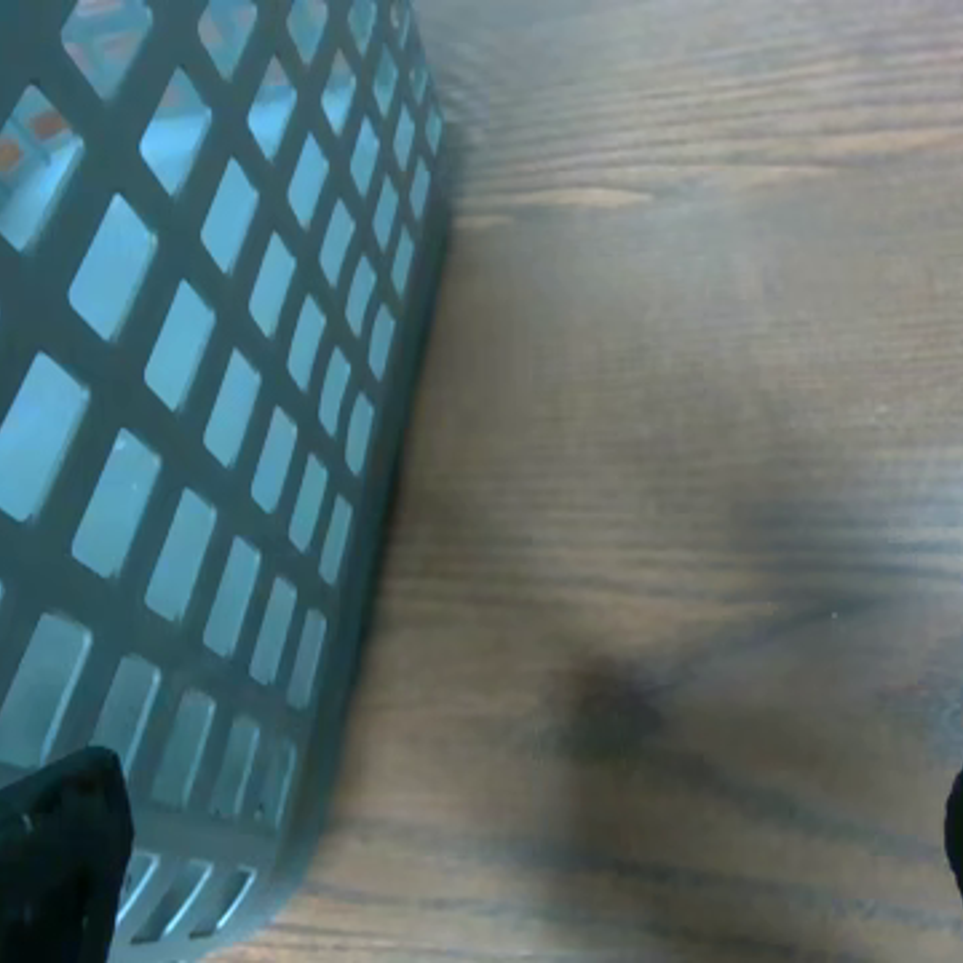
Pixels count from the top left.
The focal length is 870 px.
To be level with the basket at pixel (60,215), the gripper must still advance 2.7 inches.
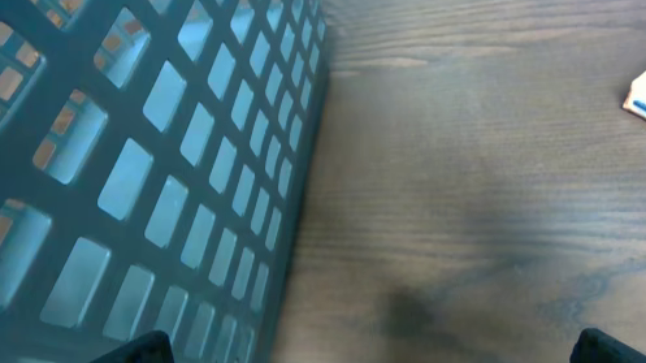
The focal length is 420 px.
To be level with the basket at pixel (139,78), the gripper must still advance 2.7 inches.
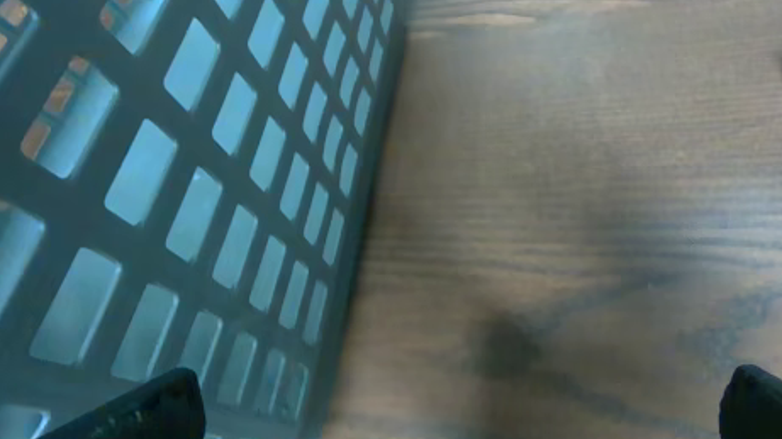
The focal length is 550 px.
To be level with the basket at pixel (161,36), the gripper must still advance 2.7 inches.
